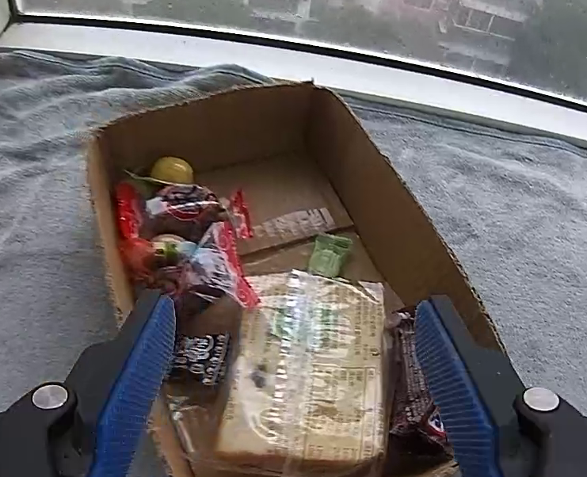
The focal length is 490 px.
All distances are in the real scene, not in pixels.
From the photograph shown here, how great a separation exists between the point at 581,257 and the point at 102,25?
1.566ft

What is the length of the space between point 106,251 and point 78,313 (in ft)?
0.215

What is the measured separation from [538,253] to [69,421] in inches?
13.77

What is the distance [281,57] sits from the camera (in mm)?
409

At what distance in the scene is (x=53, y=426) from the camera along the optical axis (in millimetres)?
69

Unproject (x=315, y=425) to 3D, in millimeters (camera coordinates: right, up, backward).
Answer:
(10, -87, -213)

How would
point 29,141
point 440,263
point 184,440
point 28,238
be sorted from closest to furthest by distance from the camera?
point 184,440 → point 440,263 → point 28,238 → point 29,141

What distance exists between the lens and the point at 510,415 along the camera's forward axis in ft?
0.246

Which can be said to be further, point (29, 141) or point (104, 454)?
point (29, 141)

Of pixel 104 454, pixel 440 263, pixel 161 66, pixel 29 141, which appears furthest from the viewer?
pixel 161 66

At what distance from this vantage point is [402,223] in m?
0.288

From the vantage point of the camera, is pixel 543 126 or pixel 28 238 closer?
pixel 28 238

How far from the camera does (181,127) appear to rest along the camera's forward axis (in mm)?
311

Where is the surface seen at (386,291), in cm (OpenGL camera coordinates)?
(5.4, -3.1, -27.9)

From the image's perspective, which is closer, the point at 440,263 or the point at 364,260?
the point at 440,263

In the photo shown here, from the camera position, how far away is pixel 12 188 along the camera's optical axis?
319 mm

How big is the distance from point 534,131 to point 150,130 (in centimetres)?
33.8

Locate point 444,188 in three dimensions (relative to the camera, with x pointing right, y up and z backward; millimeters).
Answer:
(118, 37, -368)

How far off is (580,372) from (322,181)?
0.761 feet

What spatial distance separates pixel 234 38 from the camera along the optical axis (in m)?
0.413

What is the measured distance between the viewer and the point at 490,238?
34.4 centimetres

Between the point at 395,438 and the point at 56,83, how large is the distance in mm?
380

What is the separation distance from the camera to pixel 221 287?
0.247 meters
